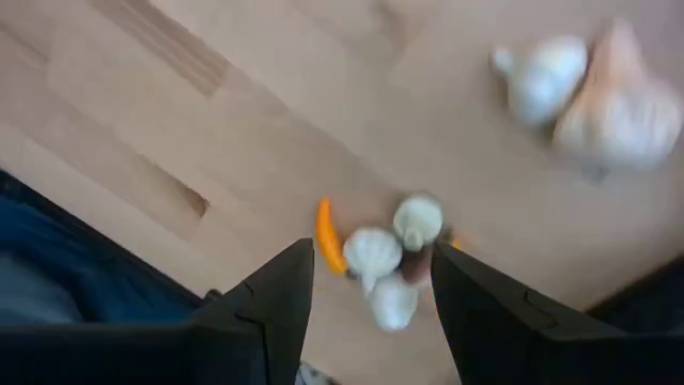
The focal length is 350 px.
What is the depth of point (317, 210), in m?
0.227
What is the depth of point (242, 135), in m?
0.215
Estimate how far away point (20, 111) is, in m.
0.240
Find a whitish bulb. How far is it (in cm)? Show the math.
Location: (371, 245)
Opposite edges: (350, 269), (395, 239)
Size in pixels = √((395 - 350)² + (269 - 239)²) = 54 px
True size ≈ 3.4 cm
Distance = focal length · true size / size in pixels = 350 · 3.4 / 54 = 22.0 cm
